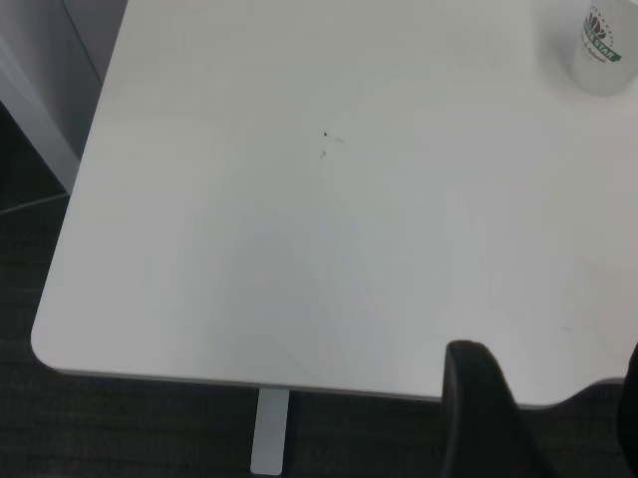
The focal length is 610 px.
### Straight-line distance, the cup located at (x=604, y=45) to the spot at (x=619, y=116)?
Somewhere around 6.6cm.

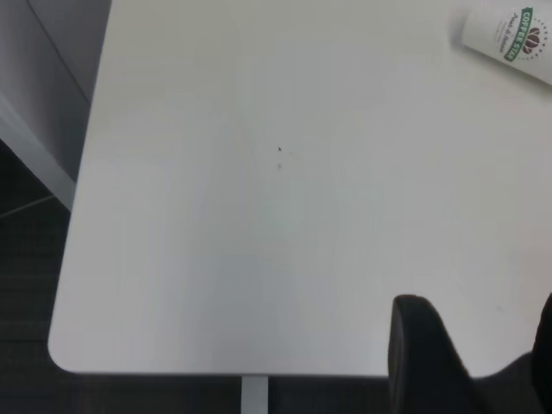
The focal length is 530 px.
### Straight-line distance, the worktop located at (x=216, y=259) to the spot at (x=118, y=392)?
Somewhere around 86.3cm.

